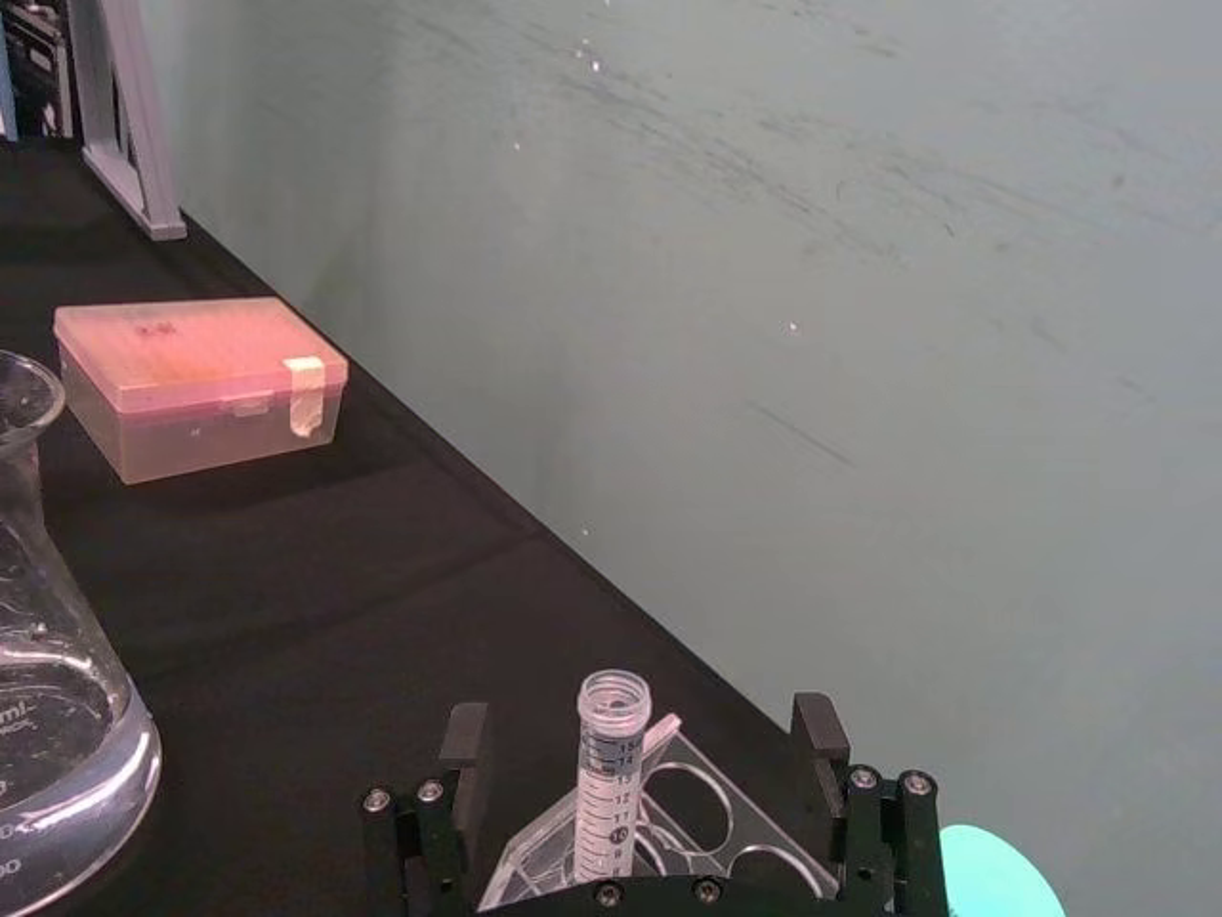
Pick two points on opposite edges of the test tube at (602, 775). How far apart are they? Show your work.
Real size ≈ 1.6 cm
Endpoints: (577, 775), (640, 777)
Size in the image = √((640 - 577)² + (777 - 775)²) = 63 px
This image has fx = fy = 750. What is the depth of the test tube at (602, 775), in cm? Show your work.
Depth = focal length × real size / size in the image = 750 × 1.6 / 63 = 19.0 cm
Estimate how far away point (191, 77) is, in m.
1.295
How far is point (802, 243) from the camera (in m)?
0.678
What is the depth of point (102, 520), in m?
0.341
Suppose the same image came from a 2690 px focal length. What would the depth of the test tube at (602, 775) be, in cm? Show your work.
Depth = focal length × real size / size in the image = 2690 × 1.6 / 63 = 68.3 cm
